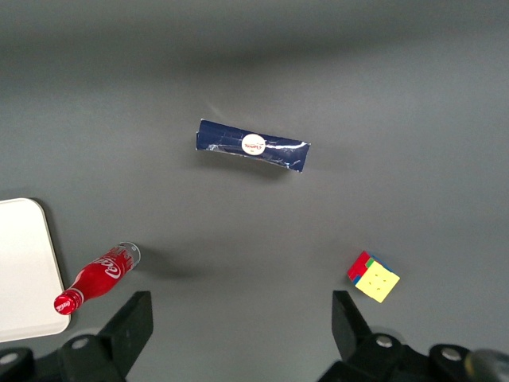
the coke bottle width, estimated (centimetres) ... 5.1
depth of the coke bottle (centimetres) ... 45.7
